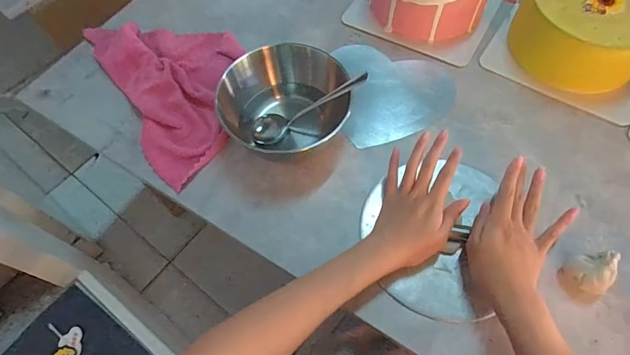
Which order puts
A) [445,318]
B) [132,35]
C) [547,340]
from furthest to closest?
[132,35], [445,318], [547,340]

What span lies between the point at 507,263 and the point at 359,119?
0.252 meters

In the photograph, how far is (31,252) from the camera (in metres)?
0.543

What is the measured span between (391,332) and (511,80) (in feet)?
1.258

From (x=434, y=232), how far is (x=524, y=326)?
0.374 ft

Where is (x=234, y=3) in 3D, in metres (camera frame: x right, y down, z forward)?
(-0.134, -0.289, 0.635)

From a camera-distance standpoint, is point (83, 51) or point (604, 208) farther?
point (83, 51)

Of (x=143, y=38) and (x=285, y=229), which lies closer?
(x=285, y=229)

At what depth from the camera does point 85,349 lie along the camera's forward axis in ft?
1.873

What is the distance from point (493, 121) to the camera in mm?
511

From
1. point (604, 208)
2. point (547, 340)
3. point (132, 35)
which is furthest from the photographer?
point (132, 35)

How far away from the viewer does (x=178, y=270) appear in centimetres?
94.0

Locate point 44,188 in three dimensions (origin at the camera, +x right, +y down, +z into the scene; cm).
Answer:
(-72.3, 3.0, 102.1)

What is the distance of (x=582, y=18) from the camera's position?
48.0cm

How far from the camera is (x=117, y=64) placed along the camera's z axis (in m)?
0.565

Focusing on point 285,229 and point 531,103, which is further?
point 531,103

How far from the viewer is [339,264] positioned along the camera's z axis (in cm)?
37.9

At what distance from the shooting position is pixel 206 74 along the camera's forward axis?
554 mm

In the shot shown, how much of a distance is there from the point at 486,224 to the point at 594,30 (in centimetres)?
29.3

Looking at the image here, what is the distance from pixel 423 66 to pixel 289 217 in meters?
0.298

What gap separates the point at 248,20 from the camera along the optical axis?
0.616 m

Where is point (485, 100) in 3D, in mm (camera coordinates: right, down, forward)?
(235, -106, 527)

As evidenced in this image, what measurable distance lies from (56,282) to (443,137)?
600 millimetres
